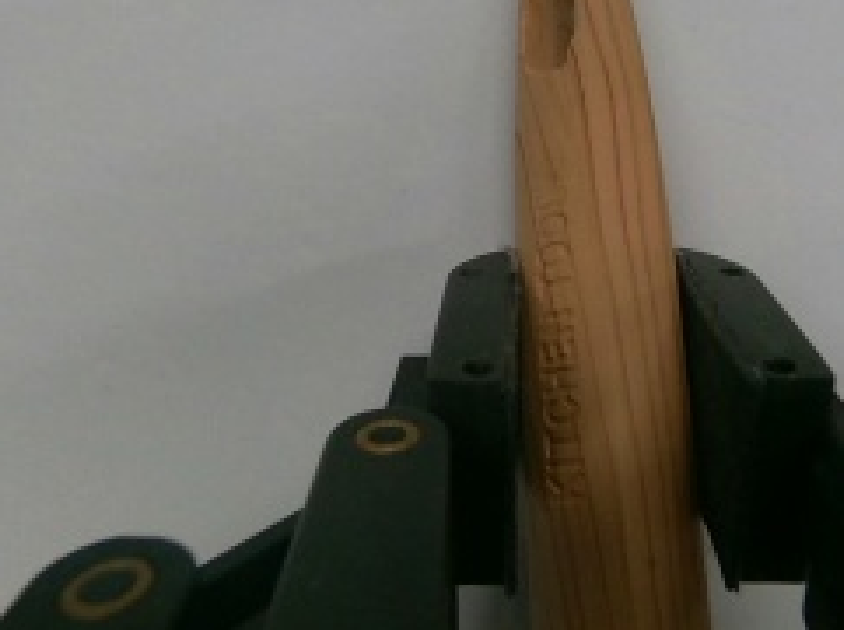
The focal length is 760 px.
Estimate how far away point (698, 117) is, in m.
0.118
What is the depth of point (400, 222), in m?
0.113
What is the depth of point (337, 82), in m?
0.119
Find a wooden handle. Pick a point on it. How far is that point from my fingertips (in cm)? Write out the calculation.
Where the fingertips would meet: at (583, 287), depth ≈ 11.2 cm
Wooden handle: at (614, 565), depth ≈ 7.7 cm
Forward = object depth − fingertip depth = 7.7 − 11.2 = -3.5 cm
Right of the fingertips ≈ 0.0 cm
Down from the fingertips ≈ 2.8 cm
Total distance = √(forward² + right² + down²) = √((-3.5)² + 0.0² + 2.8²) = 4.5 cm
